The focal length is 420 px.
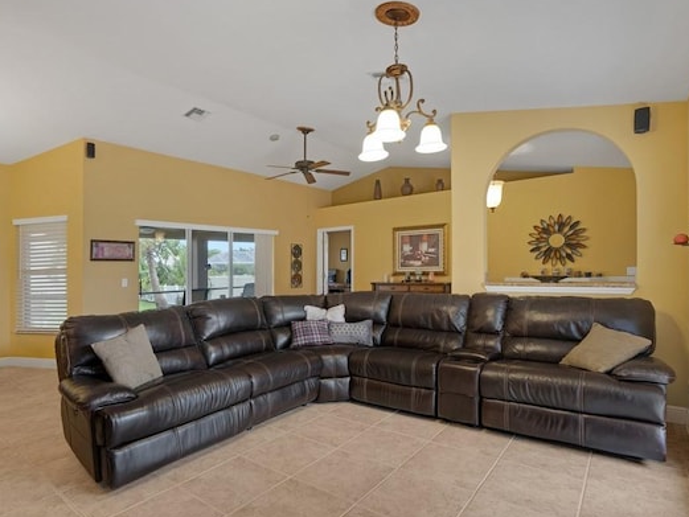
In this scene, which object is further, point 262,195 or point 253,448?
point 262,195

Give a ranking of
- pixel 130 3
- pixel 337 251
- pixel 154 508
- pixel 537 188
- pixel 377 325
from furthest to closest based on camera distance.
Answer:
pixel 337 251
pixel 537 188
pixel 377 325
pixel 130 3
pixel 154 508

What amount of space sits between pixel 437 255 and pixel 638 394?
4388mm

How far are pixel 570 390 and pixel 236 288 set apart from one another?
17.3ft

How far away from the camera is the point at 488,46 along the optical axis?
3.17m

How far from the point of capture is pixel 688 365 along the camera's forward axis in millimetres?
3706

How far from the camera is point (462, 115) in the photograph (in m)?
4.66

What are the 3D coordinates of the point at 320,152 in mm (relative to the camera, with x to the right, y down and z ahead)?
(-413, -1755, 6989)

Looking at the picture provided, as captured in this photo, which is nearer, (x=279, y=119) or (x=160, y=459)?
(x=160, y=459)

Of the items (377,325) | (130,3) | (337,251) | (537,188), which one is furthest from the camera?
(337,251)

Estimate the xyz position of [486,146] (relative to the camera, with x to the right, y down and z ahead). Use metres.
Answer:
(1.49, -1.19, 4.59)

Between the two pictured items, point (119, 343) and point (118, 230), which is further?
point (118, 230)

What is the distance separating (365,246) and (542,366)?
4.81 metres

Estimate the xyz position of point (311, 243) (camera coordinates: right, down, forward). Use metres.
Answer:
(-0.68, -0.29, 8.42)

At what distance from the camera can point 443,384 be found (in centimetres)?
358

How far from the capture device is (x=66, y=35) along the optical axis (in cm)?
327

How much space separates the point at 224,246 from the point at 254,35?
13.6 ft

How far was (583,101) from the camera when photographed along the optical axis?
13.3ft

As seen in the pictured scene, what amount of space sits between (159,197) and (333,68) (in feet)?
11.1

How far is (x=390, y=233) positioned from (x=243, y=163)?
2.83 meters

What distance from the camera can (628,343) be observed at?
328 cm

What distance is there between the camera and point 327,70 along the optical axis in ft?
12.4

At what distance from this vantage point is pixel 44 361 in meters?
5.38
